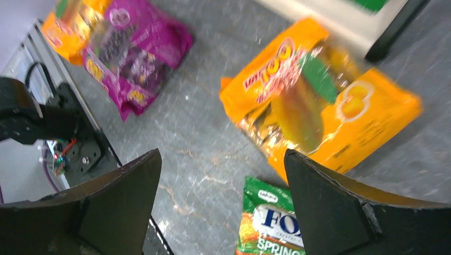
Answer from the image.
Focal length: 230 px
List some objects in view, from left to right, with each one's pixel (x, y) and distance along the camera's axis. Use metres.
1. orange snack bag: [68, 29], 0.381 m
2. purple snack bag: [131, 52], 0.314 m
3. green snack bag: [269, 224], 0.252 m
4. orange snack bag: [304, 93], 0.216 m

